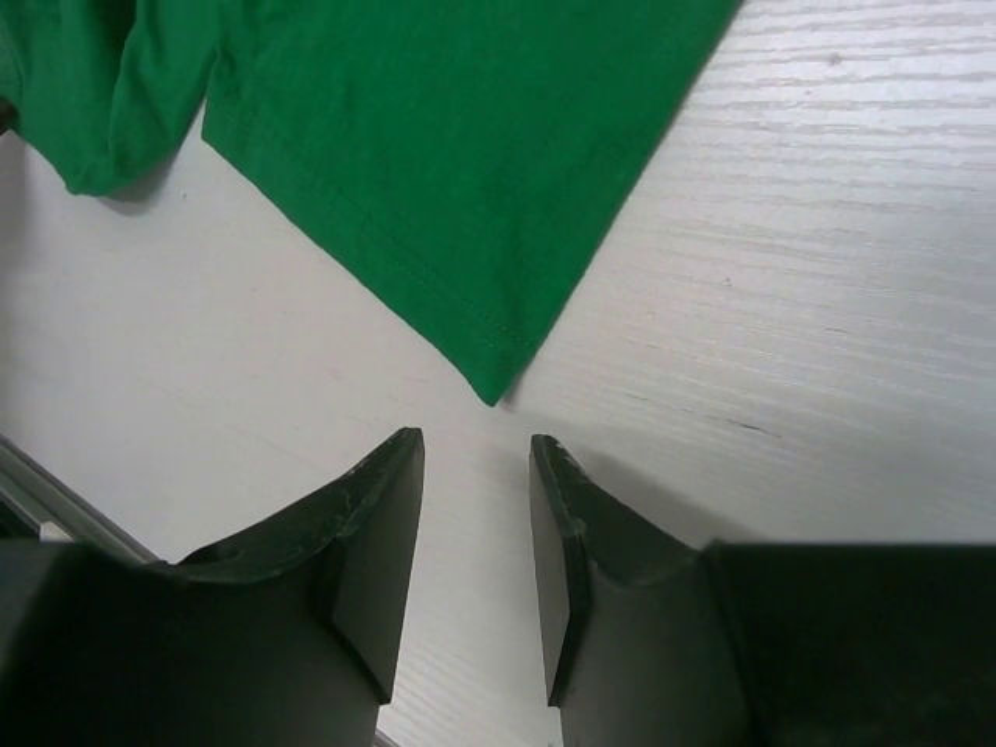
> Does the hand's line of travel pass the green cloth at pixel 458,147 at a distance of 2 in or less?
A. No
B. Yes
B
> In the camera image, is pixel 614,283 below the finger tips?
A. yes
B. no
B
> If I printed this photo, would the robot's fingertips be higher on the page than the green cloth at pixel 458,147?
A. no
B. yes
A
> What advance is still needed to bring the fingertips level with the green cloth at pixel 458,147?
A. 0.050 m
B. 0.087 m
B
